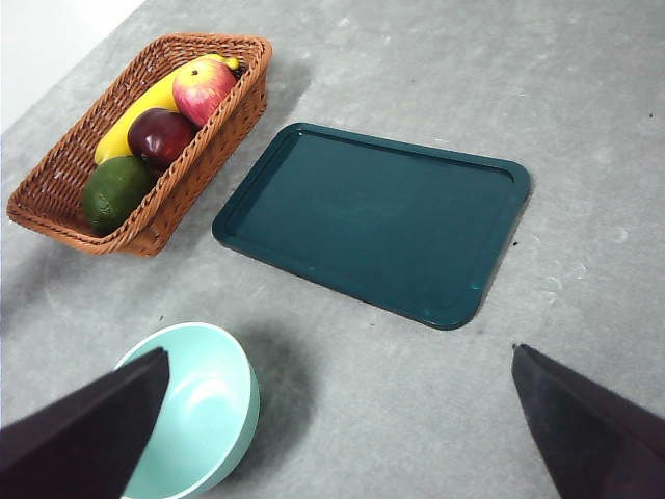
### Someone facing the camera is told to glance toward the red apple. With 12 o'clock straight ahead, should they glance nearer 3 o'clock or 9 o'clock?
3 o'clock.

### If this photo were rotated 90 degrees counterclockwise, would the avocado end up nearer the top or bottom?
Bottom.

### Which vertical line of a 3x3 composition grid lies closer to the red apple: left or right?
Left.

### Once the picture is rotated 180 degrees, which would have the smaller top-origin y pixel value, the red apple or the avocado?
The avocado.

